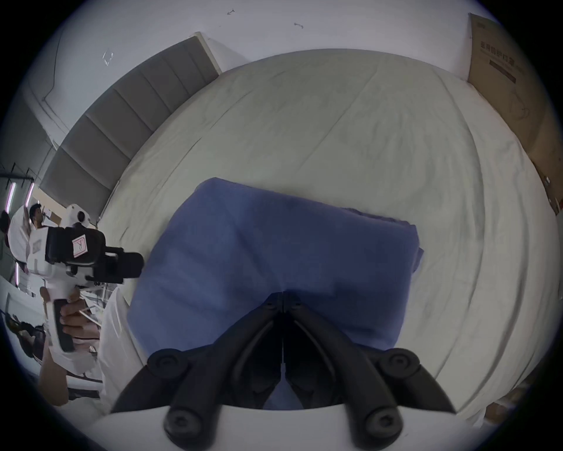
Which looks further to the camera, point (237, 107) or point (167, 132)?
point (167, 132)

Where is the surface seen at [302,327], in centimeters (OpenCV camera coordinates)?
(1.0, 4.8, 6.9)

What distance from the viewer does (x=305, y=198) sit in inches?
6.31

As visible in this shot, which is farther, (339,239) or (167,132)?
(167,132)

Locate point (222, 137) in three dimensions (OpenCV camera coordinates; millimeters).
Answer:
(-106, -158, 260)

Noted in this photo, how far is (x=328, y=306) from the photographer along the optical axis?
117 millimetres

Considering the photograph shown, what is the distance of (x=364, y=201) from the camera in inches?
5.58

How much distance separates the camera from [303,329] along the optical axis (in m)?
0.068

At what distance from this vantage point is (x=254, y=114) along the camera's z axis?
26.5 centimetres

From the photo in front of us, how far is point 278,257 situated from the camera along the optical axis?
145mm

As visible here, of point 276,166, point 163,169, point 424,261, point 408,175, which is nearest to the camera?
point 424,261

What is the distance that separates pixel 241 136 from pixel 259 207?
155mm

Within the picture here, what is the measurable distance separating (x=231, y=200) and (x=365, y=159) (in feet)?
0.509

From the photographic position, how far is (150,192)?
26.8cm

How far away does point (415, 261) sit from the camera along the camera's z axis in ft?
0.350

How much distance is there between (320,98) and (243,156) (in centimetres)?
18.0

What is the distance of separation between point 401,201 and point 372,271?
7.3 centimetres

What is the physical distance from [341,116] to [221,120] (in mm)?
244

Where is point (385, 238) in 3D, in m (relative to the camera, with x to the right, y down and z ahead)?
(0.085, 0.011, 0.119)

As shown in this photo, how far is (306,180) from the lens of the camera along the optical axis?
0.554 feet

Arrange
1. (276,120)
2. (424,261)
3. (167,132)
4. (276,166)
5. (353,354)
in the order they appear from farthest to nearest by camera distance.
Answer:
1. (167,132)
2. (276,120)
3. (276,166)
4. (424,261)
5. (353,354)

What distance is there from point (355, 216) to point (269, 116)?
228 mm

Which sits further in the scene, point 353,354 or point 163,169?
point 163,169
